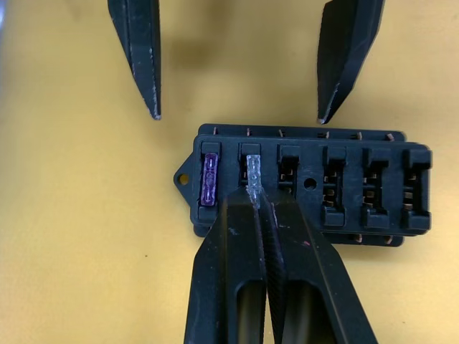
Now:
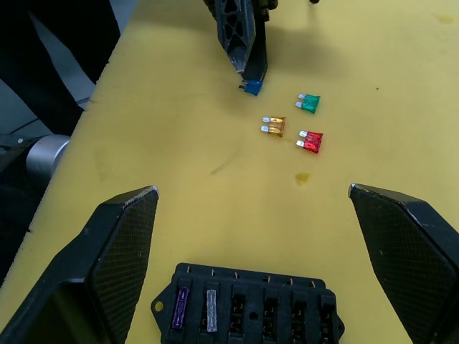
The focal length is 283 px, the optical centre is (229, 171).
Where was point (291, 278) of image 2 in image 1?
[360, 132]
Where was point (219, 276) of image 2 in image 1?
[258, 136]
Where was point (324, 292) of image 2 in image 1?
[412, 146]
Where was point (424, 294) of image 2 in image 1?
on the gripper
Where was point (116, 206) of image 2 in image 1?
on the gripper
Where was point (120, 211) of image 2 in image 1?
on the gripper
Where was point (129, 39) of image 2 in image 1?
out of view
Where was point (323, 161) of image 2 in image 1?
out of view
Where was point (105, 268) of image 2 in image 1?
on the gripper
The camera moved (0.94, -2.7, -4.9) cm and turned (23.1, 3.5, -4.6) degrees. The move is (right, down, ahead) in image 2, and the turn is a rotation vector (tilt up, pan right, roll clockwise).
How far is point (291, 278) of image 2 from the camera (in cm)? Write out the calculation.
In image 1: (360, 132)
Lens distortion: small
With the camera's turn undone = (360, 132) rotated by (-23.1, -3.5, 4.6) degrees = (341, 258)
Parallax in x = 341 - 291 = 50 px
Pixels from centre = 341 - 229 = 112 px
Depth = (focal length * move right - pixels from centre * move ahead) / parallax = (283 * 0.94 - 112 * (-4.9)) / 50 = (266.02 - (-548.8)) / 50 = 814.82 / 50 = 16.3 cm
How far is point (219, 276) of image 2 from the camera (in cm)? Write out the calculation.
In image 1: (258, 136)
Lens distortion: small
With the camera's turn undone = (258, 136) rotated by (-23.1, -3.5, 4.6) degrees = (239, 254)
Parallax in y = 254 - 276 = -22 px
Pixels from centre = 254 - 171 = 83 px
Depth = (focal length * move down - pixels from centre * move ahead) / parallax = (283 * (-2.7) - 83 * (-4.9)) / (-22) = (-764.1 - (-406.7)) / (-22) = -357.4 / (-22) = 16.2 cm
